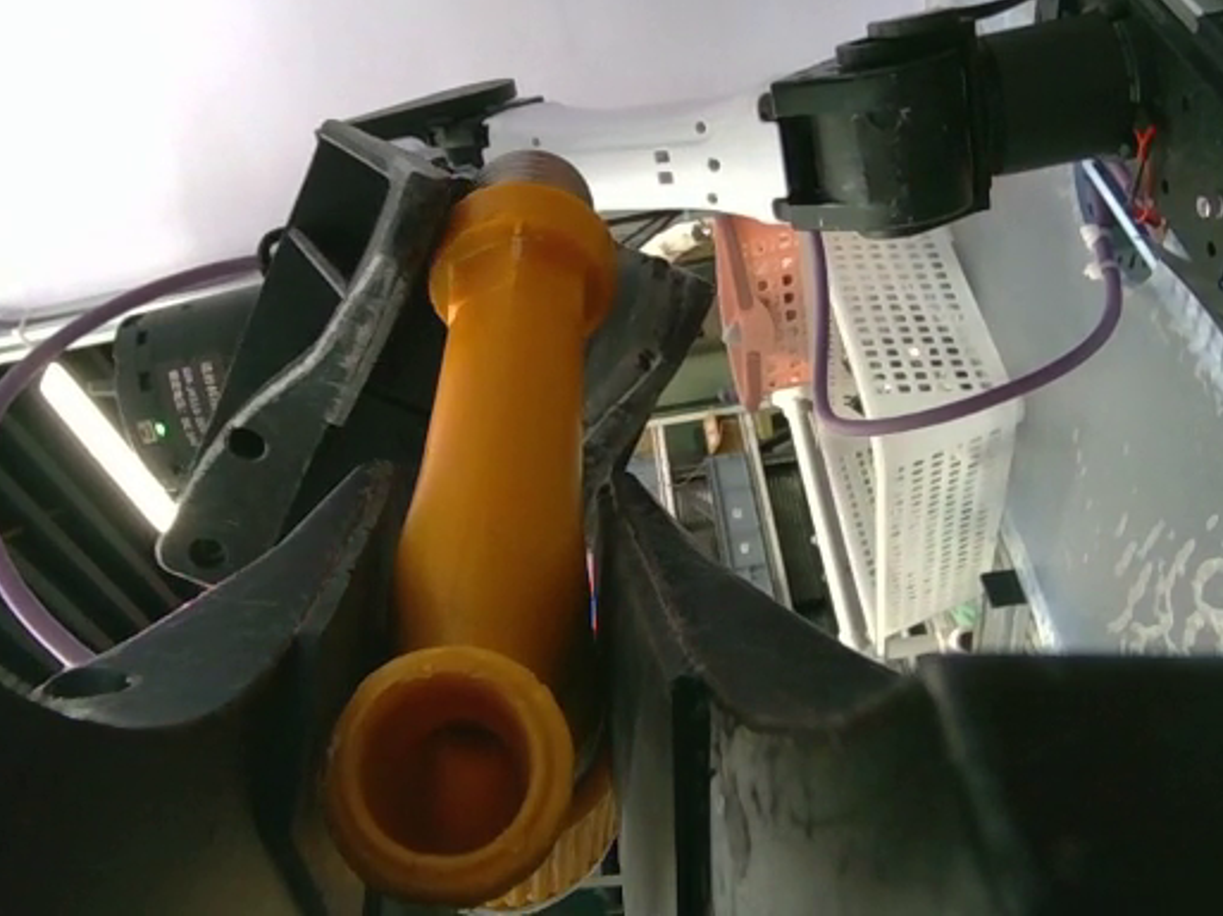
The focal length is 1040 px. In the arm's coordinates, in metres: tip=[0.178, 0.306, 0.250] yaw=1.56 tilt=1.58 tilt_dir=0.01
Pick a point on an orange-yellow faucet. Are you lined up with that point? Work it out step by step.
Orange-yellow faucet: pixel (461, 795)
Going straight down, the gripper lands: right of the image
Offset right in the image ≈ -0.028 m
Offset up in the image ≈ 0.052 m
Image right, in the arm's axes = (cos(yaw), sin(yaw)) = (cos(1.56), sin(1.56)) = (0.011, 1.000)
Image up, in the arm's axes = (-sin(yaw), cos(yaw)) = (-1.000, 0.011)
Move = offset right × image right + offset up × image up = -0.028 × (0.011, 1.000) + 0.052 × (-1.000, 0.011) = (-0.052, -0.027) m
New position = tip + move = (0.178, 0.306) + (-0.052, -0.027) = (0.126, 0.279) m
Length of the move = √((-0.052)² + (-0.027)²) = 0.059 m
Lined up (within 0.02 m)? 0.059 ≥ 0.02, so no
